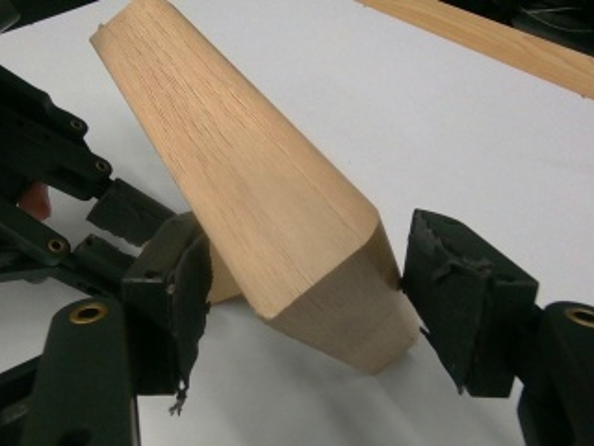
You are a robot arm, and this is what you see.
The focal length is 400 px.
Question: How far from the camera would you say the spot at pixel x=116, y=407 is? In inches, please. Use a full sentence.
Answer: The camera sees the spot at pixel x=116, y=407 at a depth of 1.9 in.

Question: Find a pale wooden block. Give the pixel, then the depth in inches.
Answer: x=266, y=199, 3.2 in

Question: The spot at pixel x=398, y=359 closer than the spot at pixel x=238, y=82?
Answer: Nope.

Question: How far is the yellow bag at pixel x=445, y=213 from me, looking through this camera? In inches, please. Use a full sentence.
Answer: No yellow bag in view, so I can't say.

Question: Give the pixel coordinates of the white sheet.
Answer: x=451, y=119

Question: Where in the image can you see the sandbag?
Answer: The camera can't see the sandbag from here.

